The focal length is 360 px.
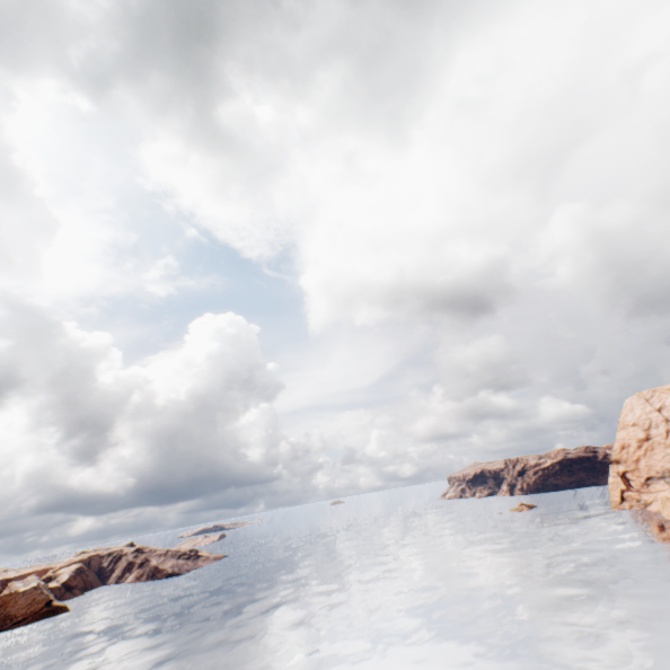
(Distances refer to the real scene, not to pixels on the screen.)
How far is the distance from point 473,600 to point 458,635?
10.8 m

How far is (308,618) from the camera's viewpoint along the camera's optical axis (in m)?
52.8

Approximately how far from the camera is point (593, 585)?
45.5m

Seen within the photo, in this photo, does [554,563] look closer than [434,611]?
No

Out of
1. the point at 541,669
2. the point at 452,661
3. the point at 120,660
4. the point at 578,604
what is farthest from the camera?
the point at 120,660

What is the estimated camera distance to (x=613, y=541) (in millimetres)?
62777

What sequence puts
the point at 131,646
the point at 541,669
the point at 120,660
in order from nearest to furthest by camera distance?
the point at 541,669, the point at 120,660, the point at 131,646

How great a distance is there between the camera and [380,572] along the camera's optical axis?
70902mm

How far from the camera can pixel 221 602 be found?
6988 centimetres

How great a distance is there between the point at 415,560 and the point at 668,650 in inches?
2039

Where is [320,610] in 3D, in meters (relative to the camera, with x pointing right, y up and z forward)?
(-2.07, -42.92, 55.20)

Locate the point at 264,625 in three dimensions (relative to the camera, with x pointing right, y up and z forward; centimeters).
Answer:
(-1039, -4354, 5330)

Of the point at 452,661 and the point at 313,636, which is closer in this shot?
the point at 452,661

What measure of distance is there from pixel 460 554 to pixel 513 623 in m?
36.7

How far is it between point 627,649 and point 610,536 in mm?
45355

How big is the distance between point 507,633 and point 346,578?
40.8 metres

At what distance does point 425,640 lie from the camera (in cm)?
3942

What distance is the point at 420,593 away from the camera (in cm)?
5460

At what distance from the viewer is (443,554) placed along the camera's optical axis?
75.9 m

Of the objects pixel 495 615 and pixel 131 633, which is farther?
pixel 131 633

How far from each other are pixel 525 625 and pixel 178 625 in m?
55.1

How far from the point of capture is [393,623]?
149 ft

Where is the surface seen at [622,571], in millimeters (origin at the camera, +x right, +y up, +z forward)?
(39735, -32893, 48667)
